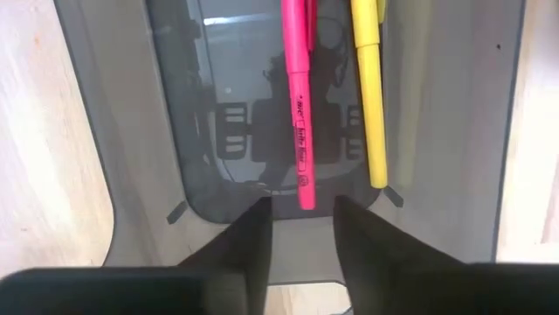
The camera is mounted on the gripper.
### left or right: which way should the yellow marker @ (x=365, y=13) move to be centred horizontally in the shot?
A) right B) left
B) left

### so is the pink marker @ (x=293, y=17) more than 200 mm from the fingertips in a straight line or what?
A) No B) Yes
A) No

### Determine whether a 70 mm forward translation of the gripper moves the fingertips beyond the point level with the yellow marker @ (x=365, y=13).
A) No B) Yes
B) Yes

